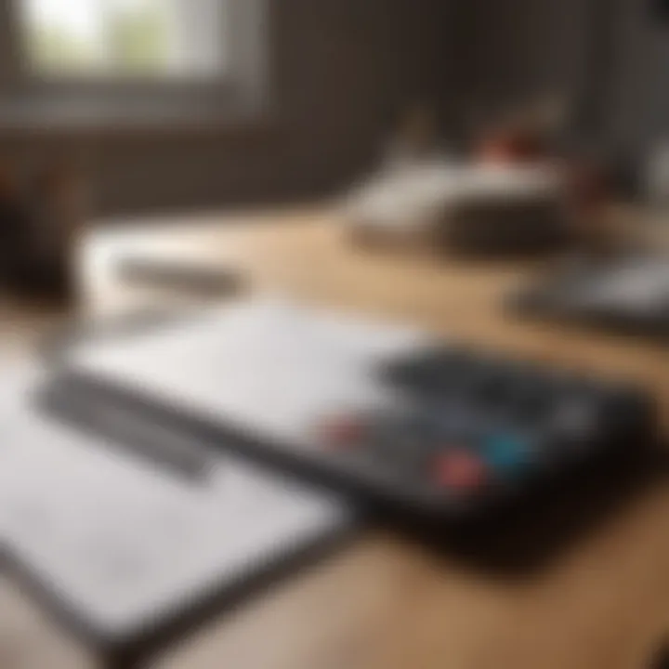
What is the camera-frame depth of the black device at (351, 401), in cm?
62.0
